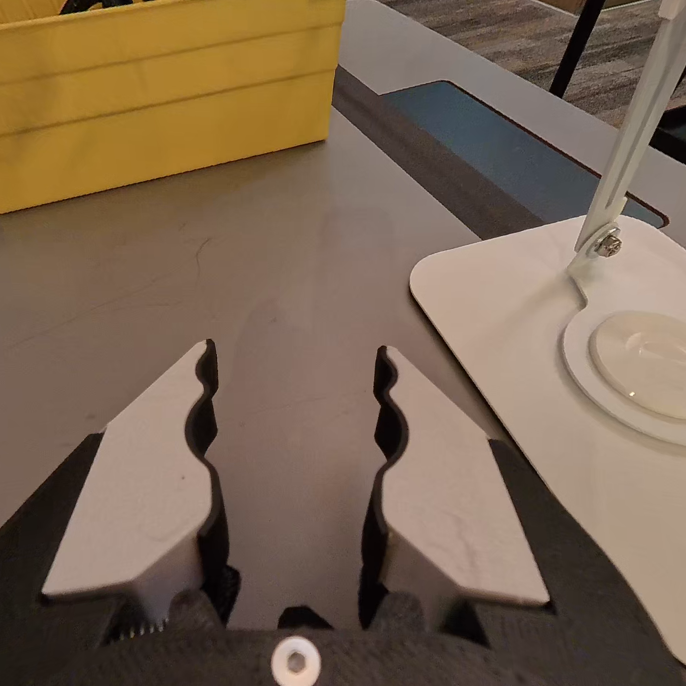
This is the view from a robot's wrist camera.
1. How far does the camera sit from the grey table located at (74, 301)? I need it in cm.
about 23.3 cm
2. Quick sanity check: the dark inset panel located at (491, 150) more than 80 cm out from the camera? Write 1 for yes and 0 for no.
0
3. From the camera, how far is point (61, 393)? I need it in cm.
about 19.1 cm
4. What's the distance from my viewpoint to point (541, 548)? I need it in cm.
about 6.8 cm
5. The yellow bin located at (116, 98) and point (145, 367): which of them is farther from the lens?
the yellow bin located at (116, 98)
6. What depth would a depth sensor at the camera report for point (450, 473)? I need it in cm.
about 8.3 cm
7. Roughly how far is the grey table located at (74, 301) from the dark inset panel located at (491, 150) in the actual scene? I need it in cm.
about 33.0 cm
